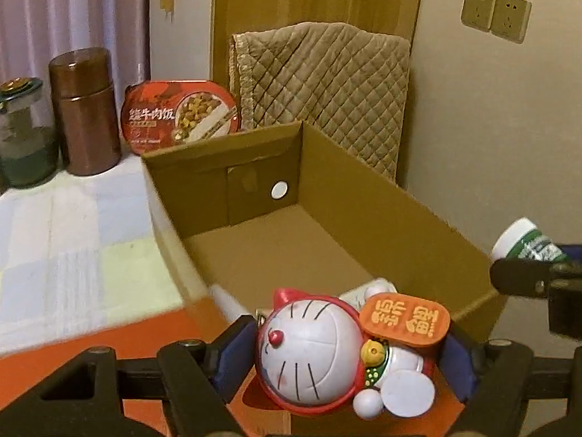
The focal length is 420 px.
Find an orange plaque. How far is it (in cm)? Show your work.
Position in the image: (411, 321)
Edges: (361, 310), (447, 330)
Apparent size = sqrt((447 - 361)^2 + (330 - 310)^2) = 88 px
Physical size ≈ 2.9 cm
Distance from the camera = focal length * physical size / apparent size = 420 * 2.9 / 88 = 13.8 cm
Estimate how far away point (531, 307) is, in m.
0.871
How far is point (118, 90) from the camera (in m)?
1.377
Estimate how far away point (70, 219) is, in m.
0.498
